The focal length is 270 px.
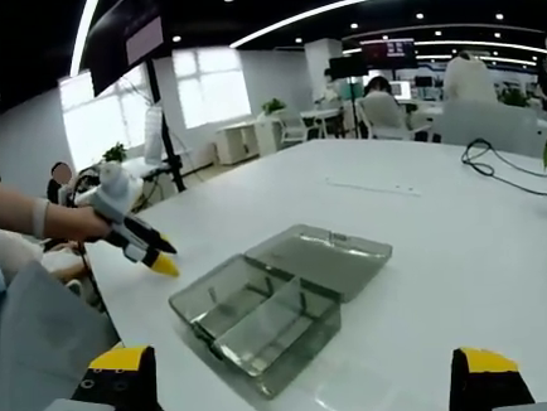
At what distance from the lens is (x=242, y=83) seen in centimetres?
531.7

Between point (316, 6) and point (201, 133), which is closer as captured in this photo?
point (316, 6)

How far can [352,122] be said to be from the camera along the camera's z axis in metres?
3.921

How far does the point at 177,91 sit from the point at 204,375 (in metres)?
5.250

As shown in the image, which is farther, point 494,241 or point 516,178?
point 516,178

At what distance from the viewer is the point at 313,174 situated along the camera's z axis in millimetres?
778

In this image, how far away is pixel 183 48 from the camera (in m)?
4.443

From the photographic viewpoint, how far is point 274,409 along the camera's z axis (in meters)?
0.177

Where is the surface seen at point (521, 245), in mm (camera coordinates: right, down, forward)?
(374, 49, 272)

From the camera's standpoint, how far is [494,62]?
3.628 metres

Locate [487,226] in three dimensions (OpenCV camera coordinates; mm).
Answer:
(356, 26, 342)

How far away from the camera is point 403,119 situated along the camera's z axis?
1859 mm

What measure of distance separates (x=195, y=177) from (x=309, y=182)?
405.3 centimetres

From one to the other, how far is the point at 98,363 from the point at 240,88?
585.1 centimetres

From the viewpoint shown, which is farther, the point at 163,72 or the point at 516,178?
the point at 163,72

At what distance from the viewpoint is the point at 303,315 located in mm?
275

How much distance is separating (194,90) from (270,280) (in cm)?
526.8

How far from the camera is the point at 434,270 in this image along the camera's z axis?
0.950 ft

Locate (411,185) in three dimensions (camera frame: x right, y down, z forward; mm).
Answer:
(317, -51, 561)

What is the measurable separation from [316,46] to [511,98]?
4.140 m

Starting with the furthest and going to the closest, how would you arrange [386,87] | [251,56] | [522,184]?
[251,56]
[386,87]
[522,184]

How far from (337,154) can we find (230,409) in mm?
914

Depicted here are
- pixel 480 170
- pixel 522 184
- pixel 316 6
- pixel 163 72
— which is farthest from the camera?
pixel 163 72
